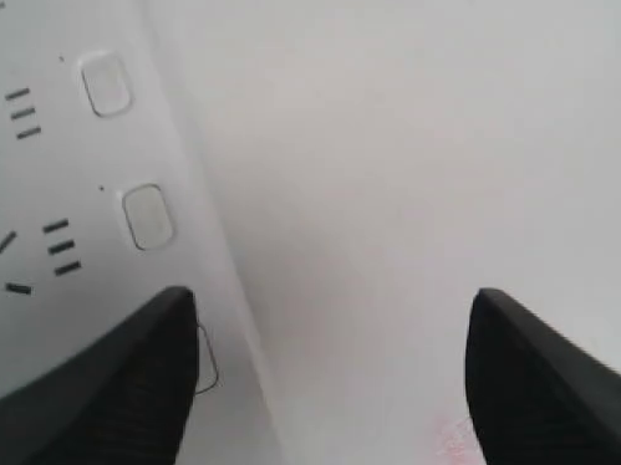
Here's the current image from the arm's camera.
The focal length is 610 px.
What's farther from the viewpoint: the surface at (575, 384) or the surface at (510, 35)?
Of the surface at (575, 384) and the surface at (510, 35), the one with the larger depth is the surface at (510, 35).

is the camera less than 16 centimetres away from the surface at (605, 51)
No.

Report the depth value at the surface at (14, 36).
Measured from the camera, the surface at (14, 36) is 18.4 centimetres away.

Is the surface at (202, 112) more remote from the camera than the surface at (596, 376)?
Yes.

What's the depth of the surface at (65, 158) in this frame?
The z-distance from the camera to the surface at (65, 158) is 17.8 centimetres.

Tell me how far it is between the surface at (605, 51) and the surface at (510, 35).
The Euclidean distance from the surface at (605, 51) to the surface at (510, 35) measures 3.2 centimetres.

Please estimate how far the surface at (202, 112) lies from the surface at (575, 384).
The distance from the surface at (202, 112) to the surface at (575, 384) is 15.5 centimetres.

